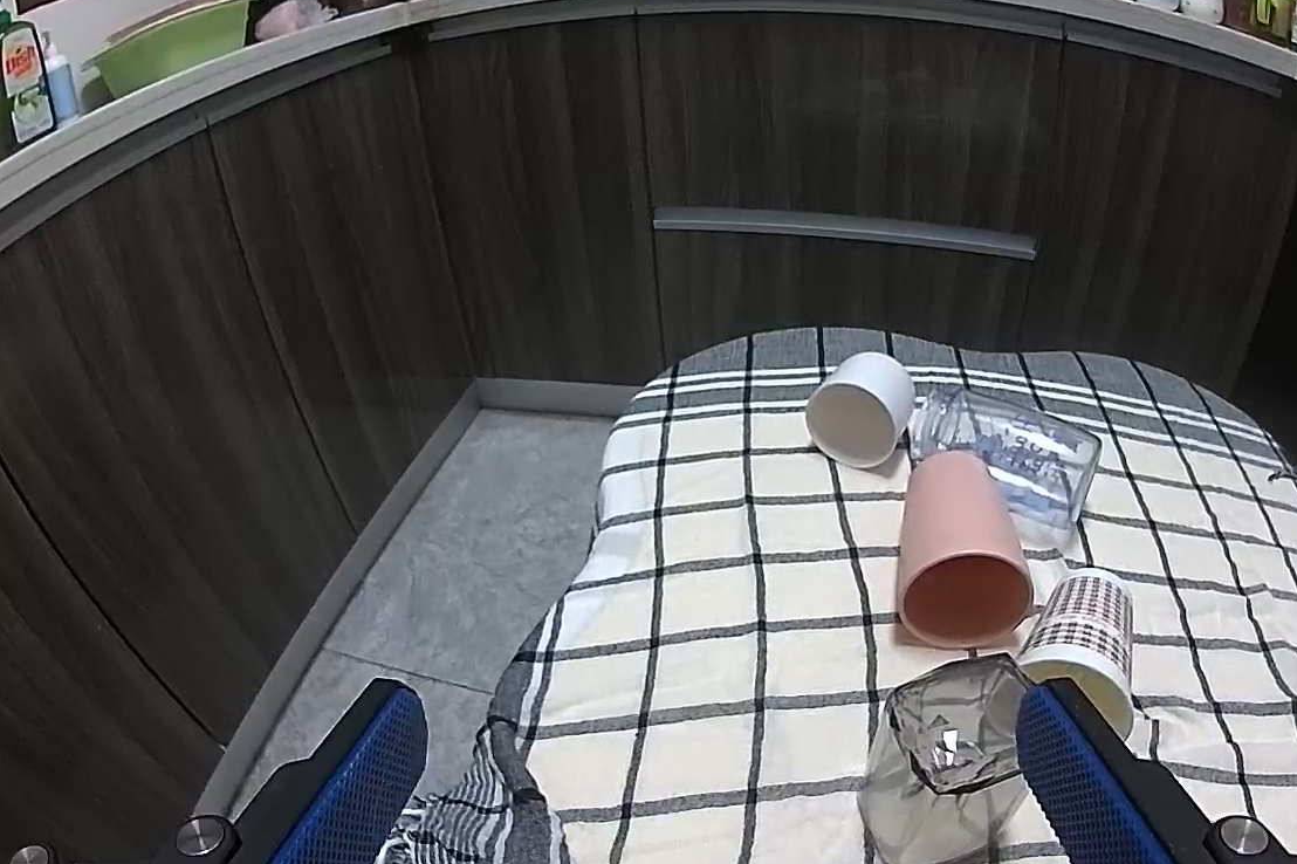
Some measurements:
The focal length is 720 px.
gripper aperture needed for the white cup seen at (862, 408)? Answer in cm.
6.6 cm
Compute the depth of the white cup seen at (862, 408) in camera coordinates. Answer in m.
0.490 m
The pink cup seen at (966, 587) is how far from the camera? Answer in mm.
397 mm
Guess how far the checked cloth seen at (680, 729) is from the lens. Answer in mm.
360 mm
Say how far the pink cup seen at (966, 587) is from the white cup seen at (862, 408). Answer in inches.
6.0 in
